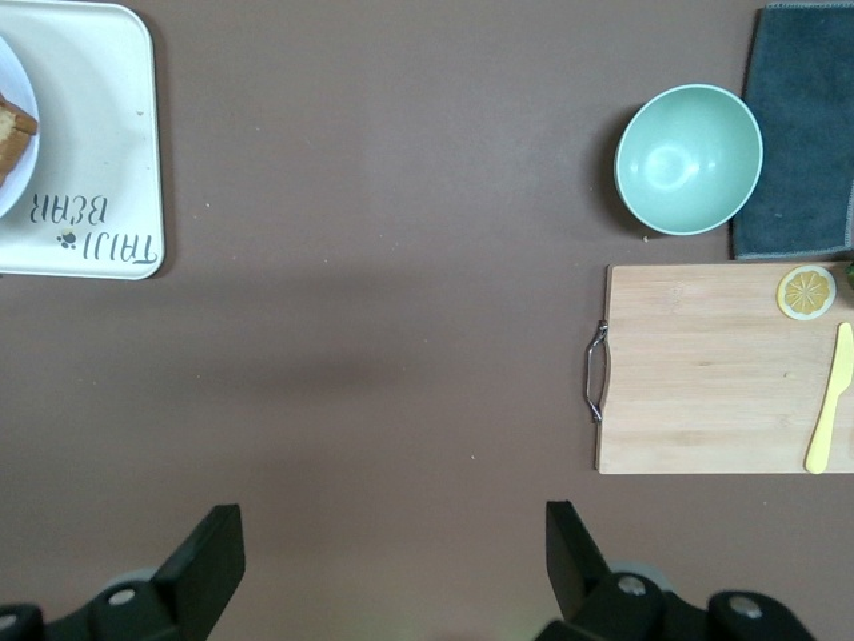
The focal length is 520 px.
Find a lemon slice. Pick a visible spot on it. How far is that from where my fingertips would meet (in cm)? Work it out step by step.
Where the fingertips would meet: pixel (395, 510), depth ≈ 16.4 cm
Lemon slice: pixel (807, 287), depth ≈ 53.0 cm
Forward = object depth - fingertip depth = 53.0 - 16.4 = 36.6 cm
Right of the fingertips ≈ 40.2 cm
Down from the fingertips ≈ -9.6 cm
Total distance = √(forward² + right² + down²) = √(36.6² + 40.2² + (-9.6)²) = 55.2 cm
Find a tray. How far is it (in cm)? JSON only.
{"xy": [87, 217], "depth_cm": 54.1}
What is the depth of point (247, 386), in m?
0.580
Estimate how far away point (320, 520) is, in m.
0.612
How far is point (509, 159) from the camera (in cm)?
52.4
